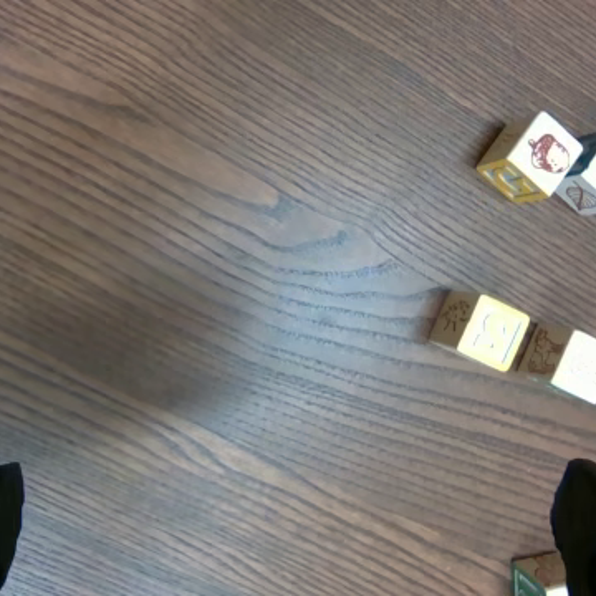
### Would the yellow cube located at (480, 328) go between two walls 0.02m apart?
no

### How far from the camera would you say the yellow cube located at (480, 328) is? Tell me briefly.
Approximately 0.261m.

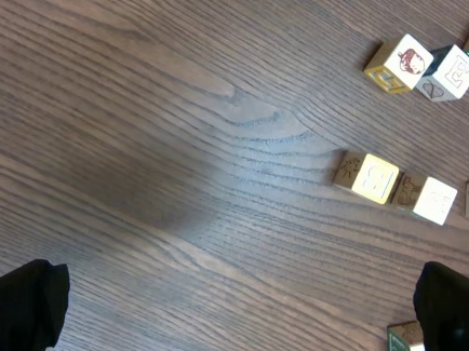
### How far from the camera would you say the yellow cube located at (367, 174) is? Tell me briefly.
Approximately 0.261m.

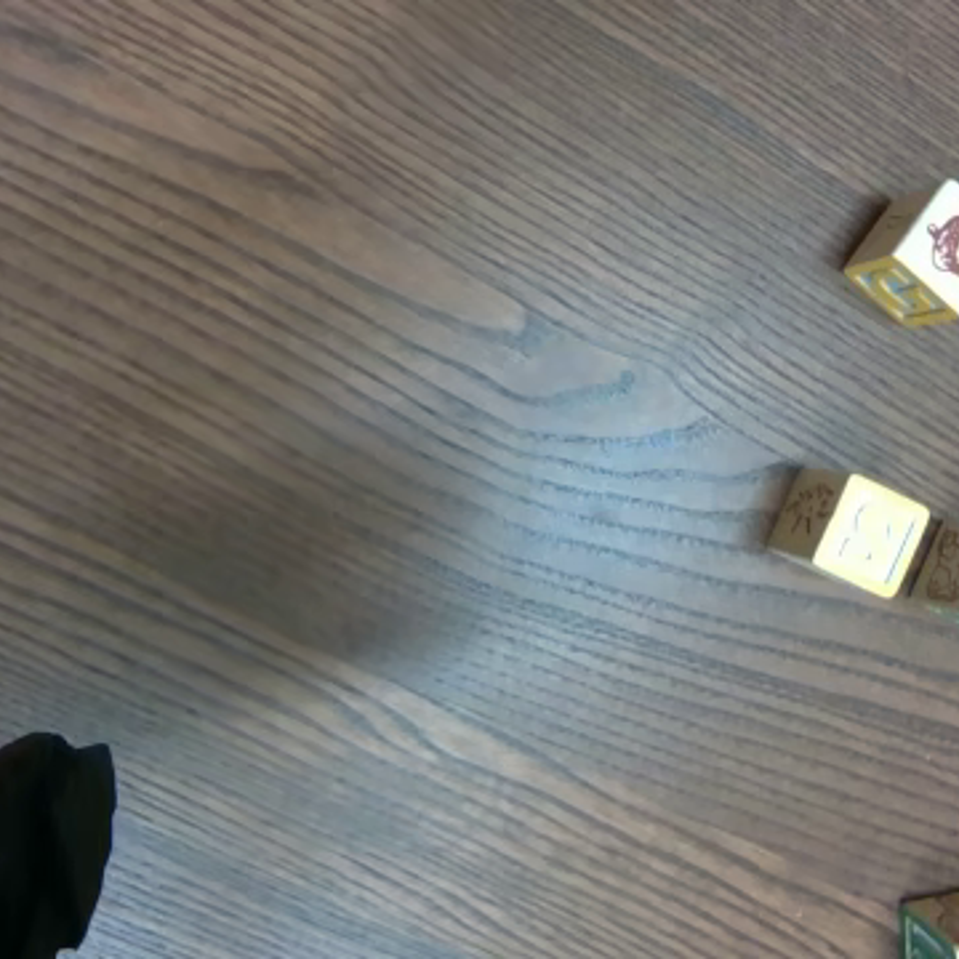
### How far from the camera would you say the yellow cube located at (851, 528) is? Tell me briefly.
Approximately 0.261m.

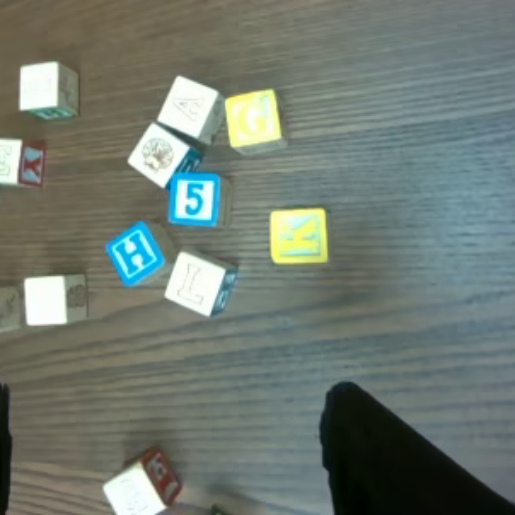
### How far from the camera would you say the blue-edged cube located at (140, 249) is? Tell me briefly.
Approximately 0.335m.

